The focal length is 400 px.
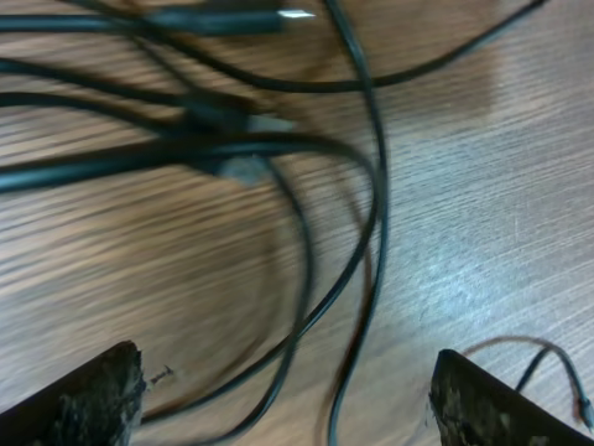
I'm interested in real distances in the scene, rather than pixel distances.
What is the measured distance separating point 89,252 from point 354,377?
0.385 ft

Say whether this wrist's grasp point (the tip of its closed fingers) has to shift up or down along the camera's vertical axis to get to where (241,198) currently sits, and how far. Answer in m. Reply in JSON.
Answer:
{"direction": "up", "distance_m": 0.042}

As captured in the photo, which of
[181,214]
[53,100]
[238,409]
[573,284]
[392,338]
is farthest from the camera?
[573,284]

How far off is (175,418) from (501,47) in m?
0.191

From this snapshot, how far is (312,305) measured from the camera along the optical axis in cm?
15.5

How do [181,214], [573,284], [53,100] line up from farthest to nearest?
[573,284] → [181,214] → [53,100]

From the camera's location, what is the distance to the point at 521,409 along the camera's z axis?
0.065 metres

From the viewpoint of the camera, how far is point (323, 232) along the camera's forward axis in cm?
14.9

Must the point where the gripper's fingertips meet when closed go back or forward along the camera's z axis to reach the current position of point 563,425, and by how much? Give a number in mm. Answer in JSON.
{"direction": "back", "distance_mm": 34}

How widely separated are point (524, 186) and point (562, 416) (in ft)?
0.544

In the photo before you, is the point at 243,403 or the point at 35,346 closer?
the point at 35,346

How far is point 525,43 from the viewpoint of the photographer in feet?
0.552

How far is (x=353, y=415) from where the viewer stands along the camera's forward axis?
0.584 feet

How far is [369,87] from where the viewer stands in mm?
143

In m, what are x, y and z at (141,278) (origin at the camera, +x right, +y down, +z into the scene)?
(-0.049, 0.017, 0.126)

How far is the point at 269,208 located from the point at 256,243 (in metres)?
0.013

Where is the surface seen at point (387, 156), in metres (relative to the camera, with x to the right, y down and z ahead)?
(0.035, -0.025, 0.153)

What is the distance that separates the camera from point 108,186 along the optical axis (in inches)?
4.57

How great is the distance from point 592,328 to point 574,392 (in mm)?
44

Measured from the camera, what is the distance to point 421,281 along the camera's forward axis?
0.175m

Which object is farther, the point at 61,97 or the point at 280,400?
the point at 280,400

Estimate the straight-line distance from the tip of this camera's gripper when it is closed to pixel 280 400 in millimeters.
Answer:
74

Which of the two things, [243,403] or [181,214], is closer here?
[181,214]

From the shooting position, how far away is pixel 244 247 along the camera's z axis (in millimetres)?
138

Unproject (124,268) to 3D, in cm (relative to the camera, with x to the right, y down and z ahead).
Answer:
(-5.3, 1.4, 12.3)

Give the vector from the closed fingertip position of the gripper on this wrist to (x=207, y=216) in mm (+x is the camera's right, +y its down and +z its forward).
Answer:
(-27, -36, 35)

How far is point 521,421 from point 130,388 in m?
0.079
